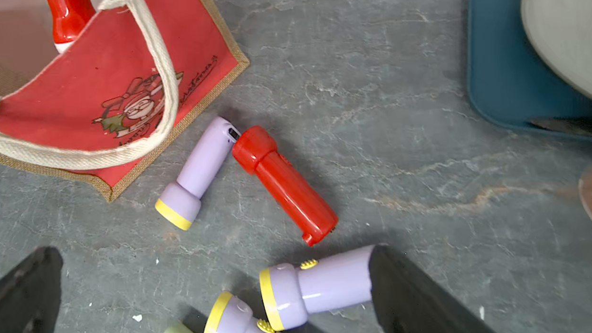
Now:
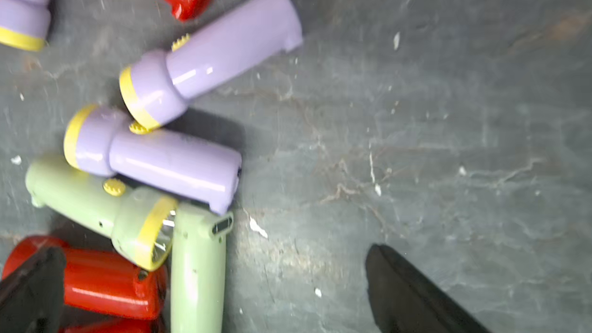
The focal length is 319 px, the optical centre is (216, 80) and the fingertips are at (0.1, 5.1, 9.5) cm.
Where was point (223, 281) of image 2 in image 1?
out of view
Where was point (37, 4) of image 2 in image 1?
[196, 197]
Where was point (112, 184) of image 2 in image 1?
out of view
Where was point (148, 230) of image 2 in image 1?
out of view
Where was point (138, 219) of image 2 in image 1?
out of view
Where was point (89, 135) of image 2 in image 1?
[228, 323]
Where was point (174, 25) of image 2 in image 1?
[294, 241]
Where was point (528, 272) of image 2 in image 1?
out of view
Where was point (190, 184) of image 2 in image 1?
out of view
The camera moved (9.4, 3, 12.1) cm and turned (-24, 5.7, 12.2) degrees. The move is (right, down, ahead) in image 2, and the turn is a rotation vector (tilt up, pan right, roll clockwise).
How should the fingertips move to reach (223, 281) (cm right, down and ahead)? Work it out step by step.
In image 1: out of view, so can't triangulate
Depth by eye ≈ 21.7 cm
Right of the camera ≈ 0.5 cm
Down from the camera ≈ 12.7 cm
From the fingertips = (right, down, depth) - fingertips = (0.5, 12.7, 21.7) - (0.1, 5.1, 9.5) = (0.4, 7.6, 12.2) cm
Between the fingers? no
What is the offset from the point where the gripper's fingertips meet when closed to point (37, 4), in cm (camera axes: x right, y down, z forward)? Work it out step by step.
In image 1: (196, 197)
Lens distortion: small
With the camera's turn undone = (196, 197) rotated by (24, -5.7, -12.2) degrees = (176, 64)
Shift in x = 176 - 37 = 139 px
Pixels from centre = 176 - 216 = -40 px
Depth = (focal length × move right - pixels from centre × move ahead) / shift = (319 × 9.4 - (-40) × 12.1) / 139 = (2998.6 - (-484)) / 139 = 3482.6 / 139 = 25.1 cm
Right of the camera ≈ -14.1 cm
Down from the camera ≈ -5.5 cm
From the fingertips = (right, down, depth) - fingertips = (-14.1, -5.5, 25.1) - (0.1, 5.1, 9.5) = (-14.2, -10.6, 15.6) cm
Between the fingers? no
